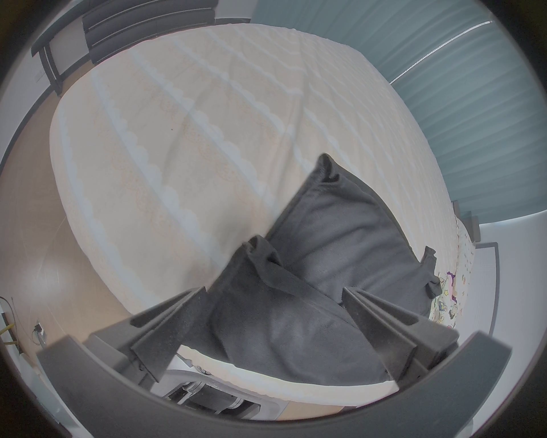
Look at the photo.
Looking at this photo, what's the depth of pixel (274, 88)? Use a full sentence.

Relative to the camera, pixel (274, 88) sits at a depth of 7.3 inches.

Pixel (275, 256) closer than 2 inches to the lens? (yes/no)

No

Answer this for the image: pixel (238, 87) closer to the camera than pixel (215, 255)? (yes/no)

No

